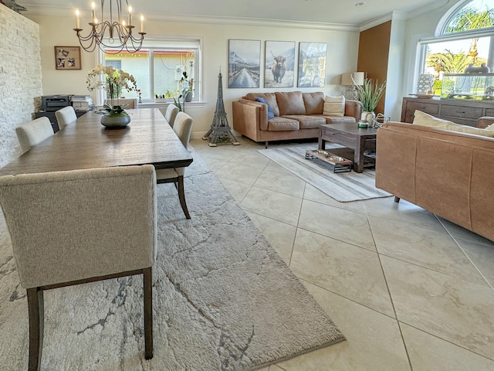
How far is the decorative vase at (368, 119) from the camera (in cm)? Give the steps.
Endpoints: (359, 120), (376, 120)
True size ≈ 22.4 cm
Size in pixels = 376 - 359 = 17 px
Focal length ≈ 350 px
Depth = focal length * true size / size in pixels = 350 * 22.4 / 17 = 461.2 cm
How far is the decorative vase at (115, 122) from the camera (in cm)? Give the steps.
Endpoints: (100, 121), (130, 120)
True size ≈ 24.2 cm
Size in pixels = sqrt((130 - 100)^2 + (121 - 120)^2) = 30 px
Depth = focal length * true size / size in pixels = 350 * 24.2 / 30 = 282.3 cm
